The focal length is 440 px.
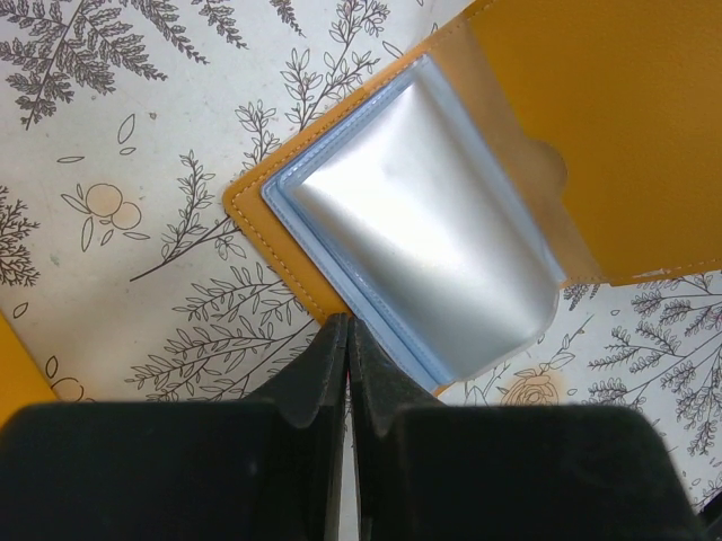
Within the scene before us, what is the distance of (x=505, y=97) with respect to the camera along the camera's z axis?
0.493 ft

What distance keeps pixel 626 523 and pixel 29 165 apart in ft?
0.504

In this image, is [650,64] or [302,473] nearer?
[302,473]

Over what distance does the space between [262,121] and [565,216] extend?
0.111 metres

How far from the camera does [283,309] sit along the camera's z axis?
0.149m

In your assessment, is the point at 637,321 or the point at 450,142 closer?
the point at 450,142

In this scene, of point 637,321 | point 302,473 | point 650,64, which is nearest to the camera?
point 302,473

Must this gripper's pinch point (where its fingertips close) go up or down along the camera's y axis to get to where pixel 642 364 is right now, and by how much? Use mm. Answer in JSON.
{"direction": "down", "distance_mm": 21}

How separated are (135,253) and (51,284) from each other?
26 mm

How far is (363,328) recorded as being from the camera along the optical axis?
0.426 ft

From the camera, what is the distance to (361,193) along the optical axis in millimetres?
134

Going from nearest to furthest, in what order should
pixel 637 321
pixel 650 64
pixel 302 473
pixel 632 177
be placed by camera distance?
pixel 302 473, pixel 650 64, pixel 632 177, pixel 637 321

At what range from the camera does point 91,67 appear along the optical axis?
12.4 centimetres

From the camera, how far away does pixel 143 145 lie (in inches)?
5.15

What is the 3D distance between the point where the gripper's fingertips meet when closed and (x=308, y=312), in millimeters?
14

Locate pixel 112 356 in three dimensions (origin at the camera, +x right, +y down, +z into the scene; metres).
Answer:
(-0.076, 0.026, 0.138)

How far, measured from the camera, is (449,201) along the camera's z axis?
0.141 meters

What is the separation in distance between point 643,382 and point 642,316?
0.031 m

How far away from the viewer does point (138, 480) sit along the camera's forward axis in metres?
0.030

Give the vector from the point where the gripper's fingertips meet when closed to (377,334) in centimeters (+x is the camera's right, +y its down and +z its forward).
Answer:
(1.0, 0.2, 0.0)

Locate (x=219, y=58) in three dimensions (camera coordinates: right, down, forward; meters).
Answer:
(-0.040, -0.065, 0.132)

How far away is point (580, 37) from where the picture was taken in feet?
0.381

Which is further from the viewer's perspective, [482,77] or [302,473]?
[482,77]

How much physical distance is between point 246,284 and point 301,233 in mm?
25

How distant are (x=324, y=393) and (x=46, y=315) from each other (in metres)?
0.100

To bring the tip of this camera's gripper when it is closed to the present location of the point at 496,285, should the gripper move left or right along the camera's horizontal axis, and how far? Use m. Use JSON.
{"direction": "right", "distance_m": 0.050}

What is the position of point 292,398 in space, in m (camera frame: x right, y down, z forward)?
(-0.011, 0.022, 0.079)
